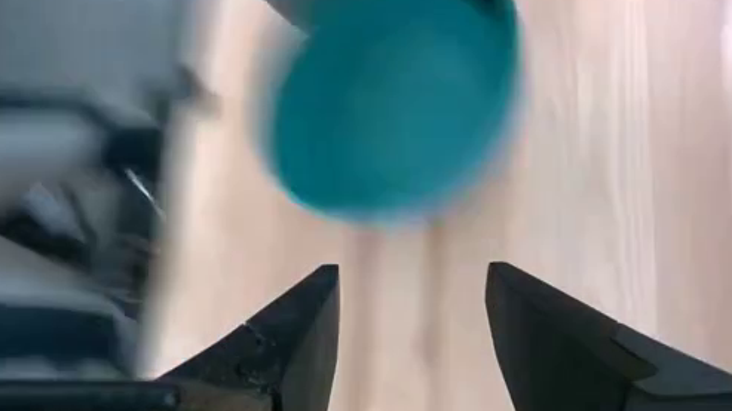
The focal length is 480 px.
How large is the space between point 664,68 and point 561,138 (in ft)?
0.25

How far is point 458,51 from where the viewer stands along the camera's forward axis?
0.767 feet

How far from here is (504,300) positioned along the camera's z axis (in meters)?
0.09

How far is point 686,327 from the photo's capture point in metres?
0.28

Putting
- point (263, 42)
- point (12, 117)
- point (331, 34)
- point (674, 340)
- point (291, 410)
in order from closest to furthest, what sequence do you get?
point (291, 410), point (331, 34), point (674, 340), point (263, 42), point (12, 117)

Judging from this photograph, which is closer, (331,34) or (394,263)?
(331,34)

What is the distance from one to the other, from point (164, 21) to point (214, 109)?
4.020 ft

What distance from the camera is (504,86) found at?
0.21 meters

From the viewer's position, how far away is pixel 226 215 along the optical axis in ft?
1.19

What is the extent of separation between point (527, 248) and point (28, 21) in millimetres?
1833

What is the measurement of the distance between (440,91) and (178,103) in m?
0.24

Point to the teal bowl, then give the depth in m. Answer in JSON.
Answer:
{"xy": [392, 94], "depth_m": 0.248}

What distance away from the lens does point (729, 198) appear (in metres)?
0.28

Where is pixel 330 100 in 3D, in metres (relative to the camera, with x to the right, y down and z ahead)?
(-0.019, -0.057, 0.258)

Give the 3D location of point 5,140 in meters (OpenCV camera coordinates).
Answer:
(-0.489, -0.089, 0.639)

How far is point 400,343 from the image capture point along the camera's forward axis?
0.32m

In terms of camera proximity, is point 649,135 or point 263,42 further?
point 263,42

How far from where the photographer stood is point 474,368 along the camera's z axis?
30.6 centimetres
